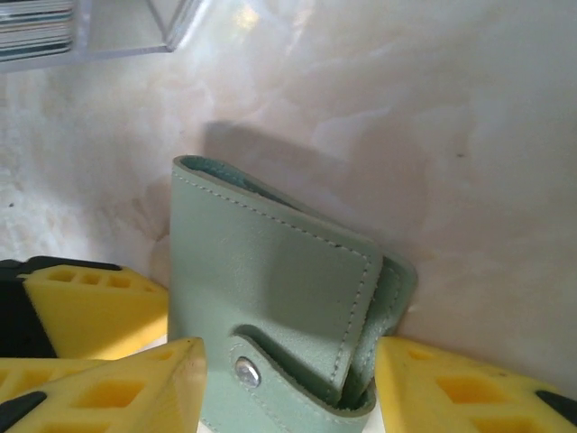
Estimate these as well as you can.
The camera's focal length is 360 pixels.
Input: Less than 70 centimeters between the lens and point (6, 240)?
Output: Yep.
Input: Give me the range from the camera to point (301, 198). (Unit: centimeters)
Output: About 10.2 centimeters.
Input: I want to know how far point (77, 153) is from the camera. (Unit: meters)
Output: About 0.193 meters.
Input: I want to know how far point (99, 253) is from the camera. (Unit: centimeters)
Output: About 20.8 centimeters.
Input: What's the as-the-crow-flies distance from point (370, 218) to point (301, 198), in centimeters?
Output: About 2.2 centimeters.
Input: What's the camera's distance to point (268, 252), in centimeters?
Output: About 9.3 centimeters.
